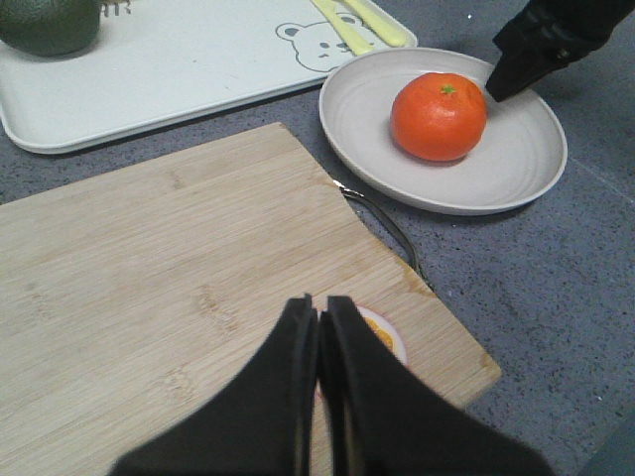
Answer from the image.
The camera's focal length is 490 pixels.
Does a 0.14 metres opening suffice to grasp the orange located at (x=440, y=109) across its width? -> yes
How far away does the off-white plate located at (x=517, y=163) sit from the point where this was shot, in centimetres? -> 40.1
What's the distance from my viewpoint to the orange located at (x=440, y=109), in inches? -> 14.1
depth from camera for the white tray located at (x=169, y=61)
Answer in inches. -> 17.3
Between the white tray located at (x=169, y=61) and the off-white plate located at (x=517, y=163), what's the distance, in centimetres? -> 31.4
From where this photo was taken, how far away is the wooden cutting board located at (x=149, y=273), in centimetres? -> 27.9
